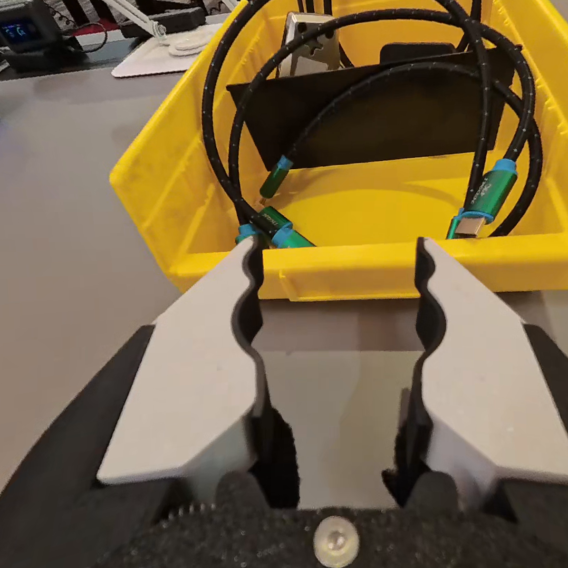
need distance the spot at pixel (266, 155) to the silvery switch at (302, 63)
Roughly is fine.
About 0.07 m.
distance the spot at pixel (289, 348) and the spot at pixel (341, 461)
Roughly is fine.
About 0.07 m.
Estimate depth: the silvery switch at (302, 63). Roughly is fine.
About 0.29 m.
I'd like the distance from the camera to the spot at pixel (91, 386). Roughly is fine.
About 0.08 m.
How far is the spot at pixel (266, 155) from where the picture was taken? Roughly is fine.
About 0.32 m.
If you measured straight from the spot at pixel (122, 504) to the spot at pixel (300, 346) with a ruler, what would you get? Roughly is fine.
About 0.16 m.
